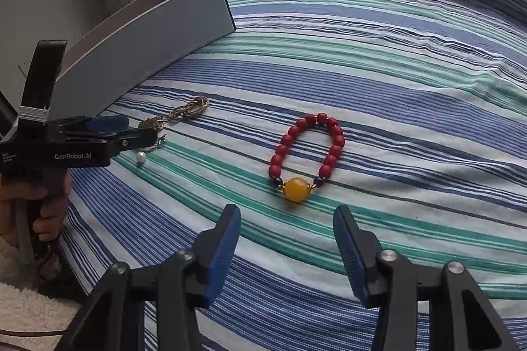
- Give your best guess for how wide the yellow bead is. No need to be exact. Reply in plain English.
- The yellow bead measures 18 millimetres across.
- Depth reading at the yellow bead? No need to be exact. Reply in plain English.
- The depth of the yellow bead is 155 millimetres.
